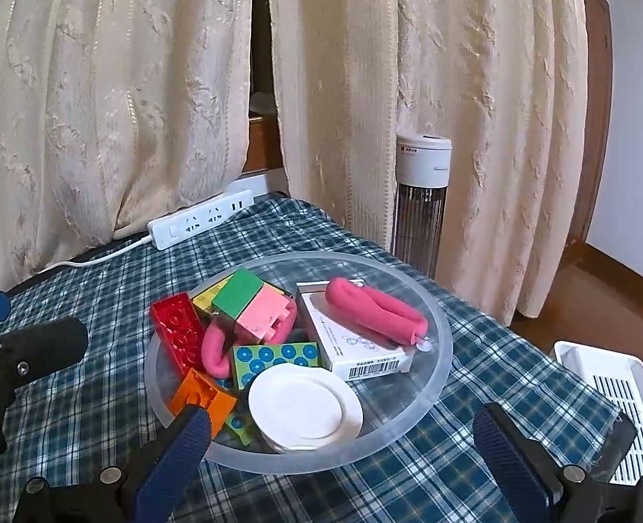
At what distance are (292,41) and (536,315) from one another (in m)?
1.465

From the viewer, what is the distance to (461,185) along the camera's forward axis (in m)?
0.789

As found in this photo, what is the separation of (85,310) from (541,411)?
0.489 meters

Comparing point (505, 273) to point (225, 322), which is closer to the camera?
point (225, 322)

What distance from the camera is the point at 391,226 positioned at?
2.019 feet

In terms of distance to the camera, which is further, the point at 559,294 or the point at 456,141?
the point at 559,294

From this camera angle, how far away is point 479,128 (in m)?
0.688

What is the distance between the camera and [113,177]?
17.07 inches

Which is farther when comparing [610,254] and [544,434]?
[610,254]

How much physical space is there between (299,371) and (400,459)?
0.082m

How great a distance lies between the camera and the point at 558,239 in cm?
106.6

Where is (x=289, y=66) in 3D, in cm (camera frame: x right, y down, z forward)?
(-6.6, -36.9, 52.4)

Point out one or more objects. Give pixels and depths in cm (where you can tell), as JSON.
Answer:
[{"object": "translucent bowl", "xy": [439, 363], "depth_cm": 18.1}, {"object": "blue plaid cloth", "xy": [342, 520], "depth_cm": 12.7}, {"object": "pink roll", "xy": [376, 311], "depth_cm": 21.2}, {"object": "white lid", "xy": [306, 408], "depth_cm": 16.9}, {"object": "white basket", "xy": [623, 405]}, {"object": "red brick", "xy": [178, 330], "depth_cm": 21.8}]

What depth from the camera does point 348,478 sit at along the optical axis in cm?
15.0

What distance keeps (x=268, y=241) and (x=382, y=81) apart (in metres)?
0.325

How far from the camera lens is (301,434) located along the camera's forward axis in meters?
0.151

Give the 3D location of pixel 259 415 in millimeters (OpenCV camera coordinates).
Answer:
(-34, 79, 152)

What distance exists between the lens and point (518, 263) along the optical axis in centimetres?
106.7
